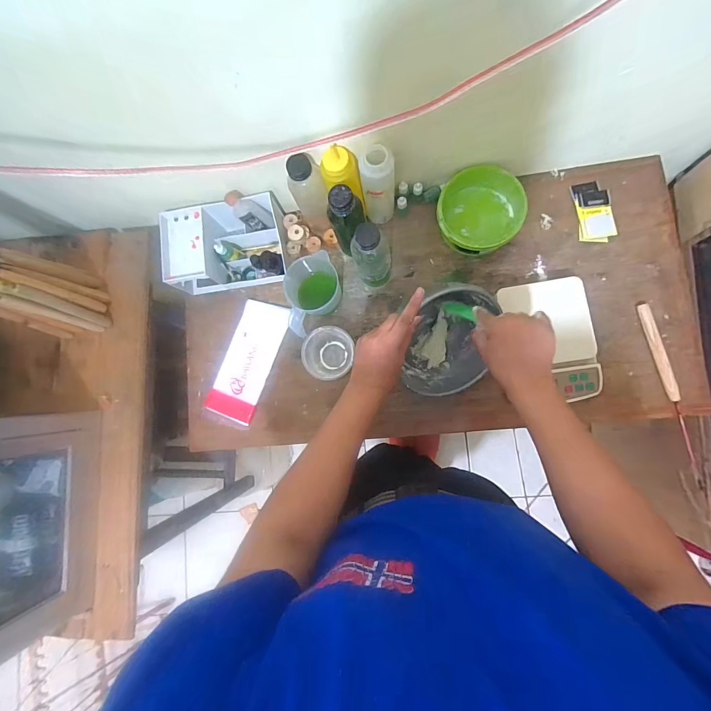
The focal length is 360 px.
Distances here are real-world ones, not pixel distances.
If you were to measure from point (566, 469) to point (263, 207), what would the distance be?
2.190 ft

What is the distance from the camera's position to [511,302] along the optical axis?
652 mm

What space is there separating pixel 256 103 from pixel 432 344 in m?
0.470

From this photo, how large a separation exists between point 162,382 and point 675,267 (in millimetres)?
1280

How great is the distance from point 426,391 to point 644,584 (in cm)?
37.6

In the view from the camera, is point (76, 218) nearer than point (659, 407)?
No

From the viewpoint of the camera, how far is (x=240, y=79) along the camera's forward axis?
0.460m

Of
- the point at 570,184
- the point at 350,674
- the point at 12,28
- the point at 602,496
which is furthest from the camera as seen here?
the point at 570,184

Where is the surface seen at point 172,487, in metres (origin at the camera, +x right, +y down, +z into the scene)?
(-0.684, 0.493, 1.334)

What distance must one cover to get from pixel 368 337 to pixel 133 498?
1.834 feet

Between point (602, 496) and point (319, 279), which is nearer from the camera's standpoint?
point (602, 496)

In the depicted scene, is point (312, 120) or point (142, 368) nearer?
point (312, 120)

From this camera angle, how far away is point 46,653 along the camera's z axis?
1.184 metres

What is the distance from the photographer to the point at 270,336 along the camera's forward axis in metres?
0.752

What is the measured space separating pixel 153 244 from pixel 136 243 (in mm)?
31

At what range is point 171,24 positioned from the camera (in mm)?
412

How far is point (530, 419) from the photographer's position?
0.454 m

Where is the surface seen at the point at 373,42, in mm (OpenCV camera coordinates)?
(23, -409, 466)

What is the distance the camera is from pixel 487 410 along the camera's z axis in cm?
68.1

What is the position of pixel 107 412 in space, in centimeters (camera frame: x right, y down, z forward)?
(-48.1, 11.0, 69.2)

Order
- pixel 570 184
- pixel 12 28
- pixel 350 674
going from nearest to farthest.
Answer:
pixel 350 674, pixel 12 28, pixel 570 184

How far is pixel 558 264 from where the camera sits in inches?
27.42

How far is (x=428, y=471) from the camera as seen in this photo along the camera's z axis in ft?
4.075
